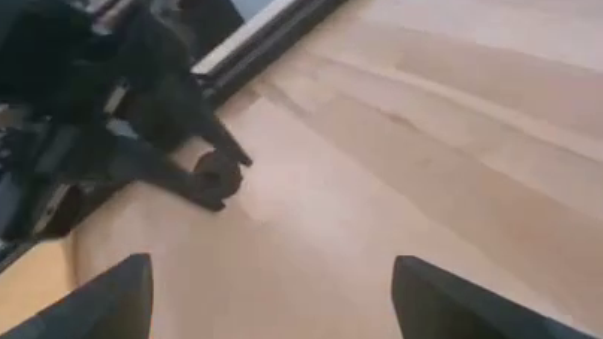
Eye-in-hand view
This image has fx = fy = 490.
the spot at pixel (344, 121) depth estimate: 17 in
the spot at pixel (448, 38) camera distance: 18 in
the spot at pixel (2, 197) or the spot at pixel (269, 66) farther away: the spot at pixel (269, 66)
the spot at pixel (169, 323) or the spot at pixel (114, 27) farther away: the spot at pixel (169, 323)
